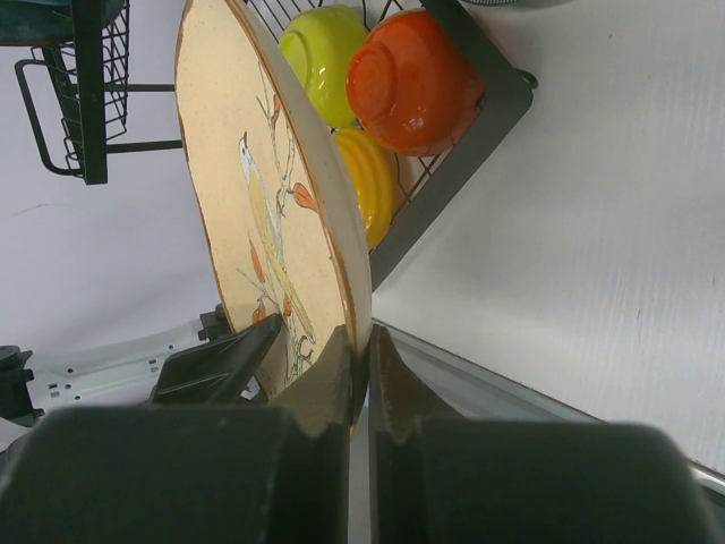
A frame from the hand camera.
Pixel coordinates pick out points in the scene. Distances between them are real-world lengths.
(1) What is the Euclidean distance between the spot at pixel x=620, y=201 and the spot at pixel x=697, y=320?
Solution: Approximately 0.085 meters
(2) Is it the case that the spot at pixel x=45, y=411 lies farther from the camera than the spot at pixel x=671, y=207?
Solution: Yes
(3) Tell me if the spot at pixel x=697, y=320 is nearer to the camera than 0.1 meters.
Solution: No
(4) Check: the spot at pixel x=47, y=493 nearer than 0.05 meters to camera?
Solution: Yes
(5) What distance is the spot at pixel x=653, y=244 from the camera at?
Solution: Approximately 0.272 meters
